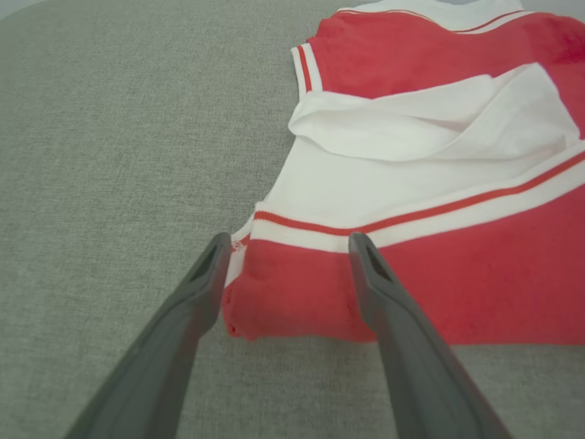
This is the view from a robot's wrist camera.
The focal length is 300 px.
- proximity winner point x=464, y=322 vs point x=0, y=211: point x=464, y=322
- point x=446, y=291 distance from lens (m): 0.115
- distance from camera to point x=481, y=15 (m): 0.216
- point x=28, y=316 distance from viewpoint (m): 0.114
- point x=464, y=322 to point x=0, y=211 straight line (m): 0.211
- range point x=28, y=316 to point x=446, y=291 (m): 0.165
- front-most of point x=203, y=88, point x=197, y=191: point x=197, y=191
